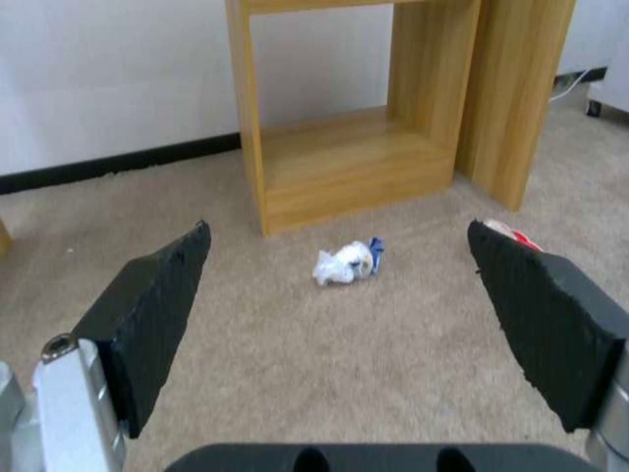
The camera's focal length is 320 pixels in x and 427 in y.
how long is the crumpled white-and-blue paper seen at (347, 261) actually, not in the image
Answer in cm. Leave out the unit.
16.6

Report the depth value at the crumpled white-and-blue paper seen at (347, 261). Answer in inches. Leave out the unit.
26.3

